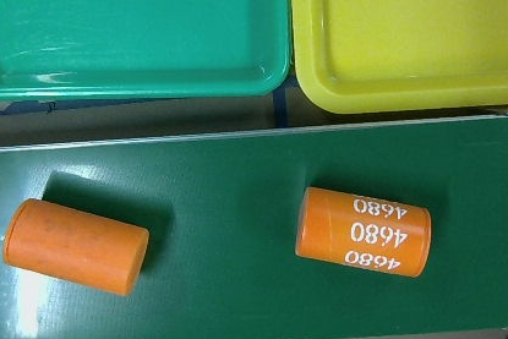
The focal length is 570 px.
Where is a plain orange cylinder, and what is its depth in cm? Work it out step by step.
Location: (53, 239)
Edges: (9, 227), (141, 264)
Apparent size = √((141 − 9)² + (264 − 227)²) = 137 px
Real size ≈ 8.9 cm
Depth = focal length × real size ÷ apparent size = 570 × 8.9 ÷ 137 = 37.0 cm
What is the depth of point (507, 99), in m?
0.42
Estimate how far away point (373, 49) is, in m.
0.45
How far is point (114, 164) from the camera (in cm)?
38.9
